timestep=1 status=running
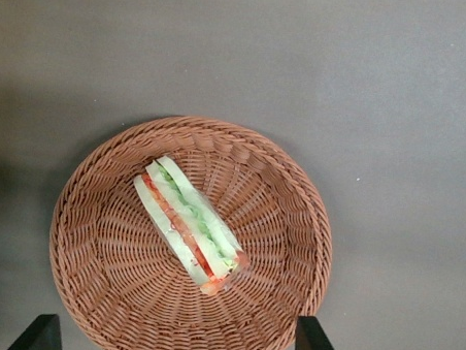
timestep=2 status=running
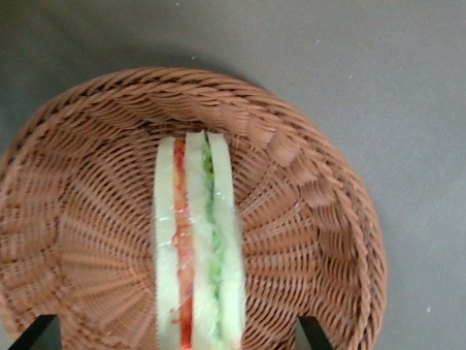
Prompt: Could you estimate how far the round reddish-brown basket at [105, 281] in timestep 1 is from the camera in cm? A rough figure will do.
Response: 46

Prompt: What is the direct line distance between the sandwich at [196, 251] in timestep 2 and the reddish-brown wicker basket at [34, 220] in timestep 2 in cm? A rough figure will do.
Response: 16

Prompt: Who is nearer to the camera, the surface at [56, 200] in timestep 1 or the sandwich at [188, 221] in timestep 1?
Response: sandwich at [188, 221] in timestep 1

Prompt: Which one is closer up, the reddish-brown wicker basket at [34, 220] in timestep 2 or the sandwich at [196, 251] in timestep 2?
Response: sandwich

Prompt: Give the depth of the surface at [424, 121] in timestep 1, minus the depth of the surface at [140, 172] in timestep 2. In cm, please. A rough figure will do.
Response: 14

